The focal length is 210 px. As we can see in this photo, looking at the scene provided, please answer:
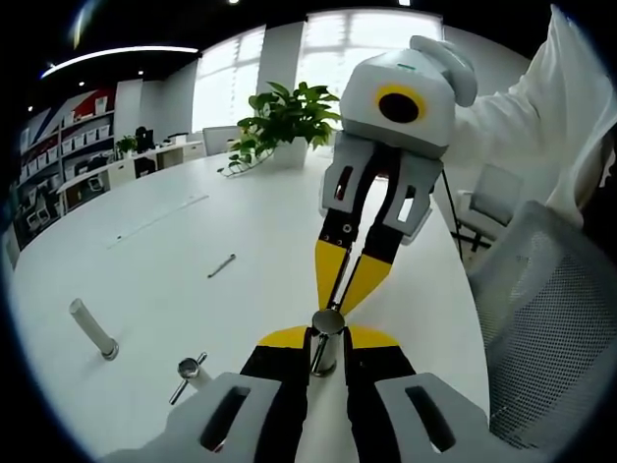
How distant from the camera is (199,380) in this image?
0.078m

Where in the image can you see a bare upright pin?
(93, 327)

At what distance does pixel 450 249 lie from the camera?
12.66 inches

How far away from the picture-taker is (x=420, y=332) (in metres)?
0.171

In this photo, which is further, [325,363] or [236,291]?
[236,291]

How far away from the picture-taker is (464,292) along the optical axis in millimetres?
219

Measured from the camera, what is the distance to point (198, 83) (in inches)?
113.73

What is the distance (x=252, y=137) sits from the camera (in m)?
0.689

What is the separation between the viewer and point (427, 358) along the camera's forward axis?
143mm

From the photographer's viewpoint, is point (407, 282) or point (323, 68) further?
point (323, 68)

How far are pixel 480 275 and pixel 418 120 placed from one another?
0.271 m

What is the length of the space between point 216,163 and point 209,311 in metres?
0.878

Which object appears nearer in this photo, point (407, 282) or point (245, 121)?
point (407, 282)

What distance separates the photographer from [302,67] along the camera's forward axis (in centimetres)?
207.9

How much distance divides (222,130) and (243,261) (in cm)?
159.2

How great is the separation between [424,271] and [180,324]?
315 millimetres

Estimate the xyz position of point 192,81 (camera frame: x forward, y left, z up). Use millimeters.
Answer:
(2909, 2447, 3057)

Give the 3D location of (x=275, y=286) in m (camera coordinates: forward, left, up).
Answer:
(0.228, 0.038, -0.062)
